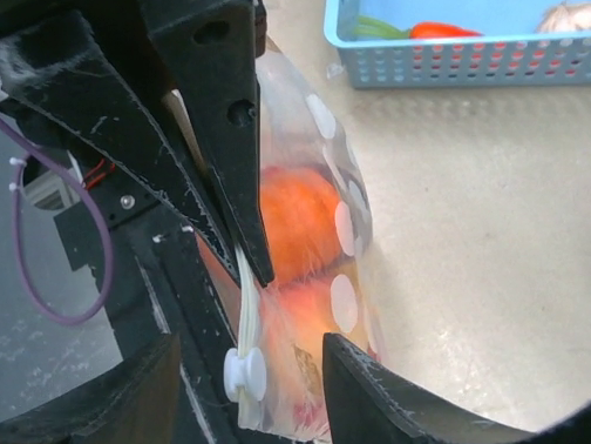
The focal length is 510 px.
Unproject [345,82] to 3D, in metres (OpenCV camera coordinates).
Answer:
(0.047, -0.133, 0.491)

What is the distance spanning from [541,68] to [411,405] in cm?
40.4

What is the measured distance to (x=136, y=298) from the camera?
46.4 centimetres

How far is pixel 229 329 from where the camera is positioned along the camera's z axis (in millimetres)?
447

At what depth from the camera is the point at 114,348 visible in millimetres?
455

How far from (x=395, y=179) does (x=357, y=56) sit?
110 millimetres

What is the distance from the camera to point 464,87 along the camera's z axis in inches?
18.28

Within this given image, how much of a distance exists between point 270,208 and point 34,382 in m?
0.37

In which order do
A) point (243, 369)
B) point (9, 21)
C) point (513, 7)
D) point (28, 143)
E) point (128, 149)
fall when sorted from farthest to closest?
point (513, 7)
point (28, 143)
point (243, 369)
point (128, 149)
point (9, 21)

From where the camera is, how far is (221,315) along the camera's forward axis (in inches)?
17.79

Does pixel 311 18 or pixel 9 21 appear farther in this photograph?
pixel 311 18

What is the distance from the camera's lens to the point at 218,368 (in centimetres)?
43.7

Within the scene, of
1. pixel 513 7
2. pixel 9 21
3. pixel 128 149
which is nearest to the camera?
pixel 9 21

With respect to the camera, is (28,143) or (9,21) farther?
(28,143)

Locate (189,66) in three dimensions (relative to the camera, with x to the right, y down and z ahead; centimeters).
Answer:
(-2.4, -3.4, 11.1)

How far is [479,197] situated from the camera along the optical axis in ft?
1.43

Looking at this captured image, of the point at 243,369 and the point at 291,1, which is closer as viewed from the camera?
the point at 243,369

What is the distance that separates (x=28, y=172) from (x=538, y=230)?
495 millimetres

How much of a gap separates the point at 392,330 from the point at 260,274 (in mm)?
265

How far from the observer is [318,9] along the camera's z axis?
52.0 cm

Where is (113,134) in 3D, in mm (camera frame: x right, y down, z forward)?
(-46, -22, 124)

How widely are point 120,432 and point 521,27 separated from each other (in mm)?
495

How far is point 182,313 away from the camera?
1.490ft
